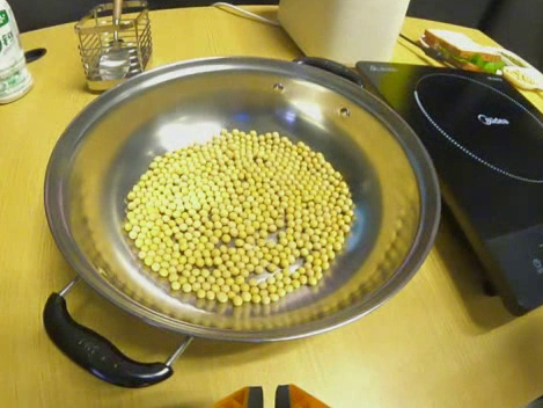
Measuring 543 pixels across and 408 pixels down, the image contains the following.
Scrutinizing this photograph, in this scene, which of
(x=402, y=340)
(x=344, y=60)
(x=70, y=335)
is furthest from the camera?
(x=344, y=60)

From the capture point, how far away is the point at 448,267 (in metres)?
0.29

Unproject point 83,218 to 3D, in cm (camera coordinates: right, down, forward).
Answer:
(-13.0, 1.0, 23.7)

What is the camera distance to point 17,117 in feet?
1.22

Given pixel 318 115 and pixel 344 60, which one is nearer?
pixel 318 115

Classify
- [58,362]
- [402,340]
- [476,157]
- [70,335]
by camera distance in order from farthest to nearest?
[476,157] → [402,340] → [58,362] → [70,335]

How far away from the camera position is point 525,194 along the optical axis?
11.09 inches

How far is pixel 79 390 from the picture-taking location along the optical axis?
0.644 ft

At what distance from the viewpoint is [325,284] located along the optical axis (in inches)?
10.09

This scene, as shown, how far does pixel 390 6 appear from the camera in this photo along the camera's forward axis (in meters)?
0.39

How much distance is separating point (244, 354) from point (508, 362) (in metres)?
0.21

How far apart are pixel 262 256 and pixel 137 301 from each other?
10.2 centimetres

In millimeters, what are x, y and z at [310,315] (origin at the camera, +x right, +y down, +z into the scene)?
(23, 75, 214)

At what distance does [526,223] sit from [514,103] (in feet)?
0.76

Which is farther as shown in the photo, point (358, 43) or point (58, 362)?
point (358, 43)

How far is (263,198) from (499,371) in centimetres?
25.2

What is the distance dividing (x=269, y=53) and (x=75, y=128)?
1.152ft

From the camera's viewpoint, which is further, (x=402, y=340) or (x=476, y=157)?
(x=476, y=157)

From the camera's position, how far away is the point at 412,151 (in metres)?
0.27

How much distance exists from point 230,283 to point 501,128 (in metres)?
0.33

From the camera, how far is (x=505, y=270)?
0.757ft

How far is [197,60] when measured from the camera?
0.31m

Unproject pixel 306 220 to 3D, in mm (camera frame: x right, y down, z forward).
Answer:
(27, 15, 293)
